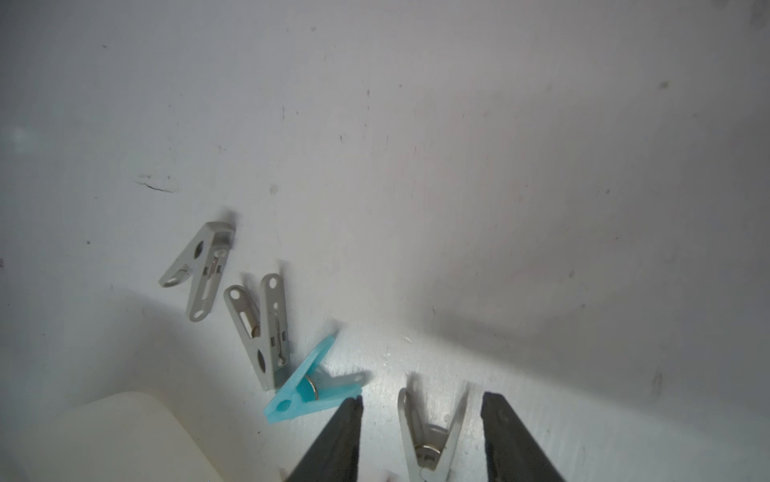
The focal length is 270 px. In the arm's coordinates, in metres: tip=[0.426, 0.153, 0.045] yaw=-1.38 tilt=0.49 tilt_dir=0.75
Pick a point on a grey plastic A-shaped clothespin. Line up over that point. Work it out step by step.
Grey plastic A-shaped clothespin: at (429, 438)
Going straight down, the gripper lands at: (427, 362)
Gap right in the picture: about 0.001 m
Gap up in the picture: about -0.035 m
Picture right, in the arm's axes = (cos(yaw), sin(yaw)) = (cos(-1.38), sin(-1.38)) = (0.190, -0.982)
Picture up, in the arm's axes = (-sin(yaw), cos(yaw)) = (0.982, 0.190)
Move = gap right * picture right + gap up * picture up = 0.001 * (0.190, -0.982) + (-0.035) * (0.982, 0.190) = (-0.034, -0.008) m
Goal = tip + move = (0.426, 0.153) + (-0.034, -0.008) = (0.392, 0.145) m
Distance to move = sqrt((-0.034)^2 + (-0.008)^2) = 0.035 m
Lined up before the move (within 0.02 m)? 0.035 >= 0.02, so no
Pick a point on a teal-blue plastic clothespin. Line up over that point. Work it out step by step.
Teal-blue plastic clothespin: at (311, 386)
Going straight down, the gripper lands at: (427, 362)
Gap right in the picture: about -0.062 m
Gap up in the picture: about -0.020 m
Picture right, in the arm's axes = (cos(yaw), sin(yaw)) = (cos(-1.38), sin(-1.38)) = (0.190, -0.982)
Picture up, in the arm's axes = (-sin(yaw), cos(yaw)) = (0.982, 0.190)
Move = gap right * picture right + gap up * picture up = -0.062 * (0.190, -0.982) + (-0.020) * (0.982, 0.190) = (-0.031, 0.057) m
Goal = tip + move = (0.426, 0.153) + (-0.031, 0.057) = (0.395, 0.210) m
Distance to move = sqrt((-0.031)^2 + 0.057^2) = 0.065 m
Lined up before the move (within 0.02 m)? 0.065 >= 0.02, so no
